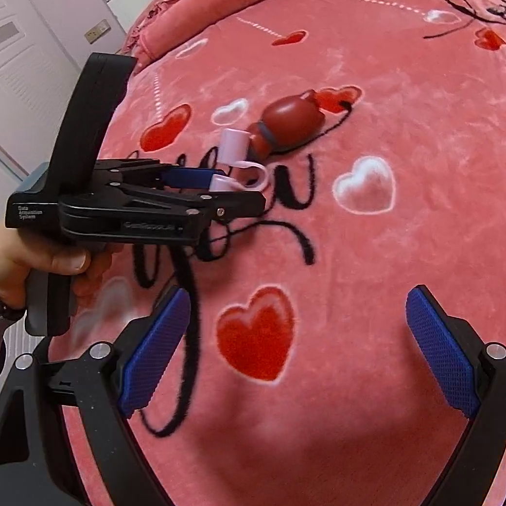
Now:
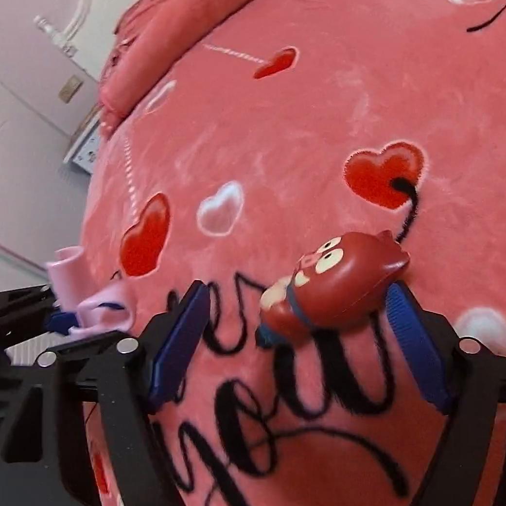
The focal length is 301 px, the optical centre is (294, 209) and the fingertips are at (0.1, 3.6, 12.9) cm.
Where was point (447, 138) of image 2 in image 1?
[381, 86]
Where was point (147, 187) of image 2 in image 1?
[173, 102]
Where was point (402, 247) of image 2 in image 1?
[335, 129]
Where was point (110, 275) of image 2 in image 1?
[128, 154]
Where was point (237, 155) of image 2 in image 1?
[248, 85]
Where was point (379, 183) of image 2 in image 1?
[332, 102]
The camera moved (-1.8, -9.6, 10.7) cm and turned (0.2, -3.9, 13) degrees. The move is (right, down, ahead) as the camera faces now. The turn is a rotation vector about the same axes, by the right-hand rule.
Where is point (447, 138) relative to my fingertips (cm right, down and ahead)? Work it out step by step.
Same point in image 1: (381, 86)
Lens distortion: too large to triangulate
Depth by eye ≈ 15.8 cm
Right of the camera ≈ 9.0 cm
Down from the camera ≈ -4.2 cm
Offset = (right, down, depth) − fingertips = (9.0, -4.2, 15.8) − (0.1, 3.6, 12.9) = (8.9, -7.8, 2.9) cm
Would the fingertips close on that exact spot? no
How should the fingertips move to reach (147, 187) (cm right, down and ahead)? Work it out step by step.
Same point in image 1: (173, 102)
Lens distortion: too large to triangulate
Depth by eye ≈ 32.3 cm
Right of the camera ≈ -17.3 cm
Down from the camera ≈ -2.6 cm
Offset = (right, down, depth) − fingertips = (-17.3, -2.6, 32.3) − (0.1, 3.6, 12.9) = (-17.4, -6.2, 19.4) cm
Would the fingertips close on that exact spot? no
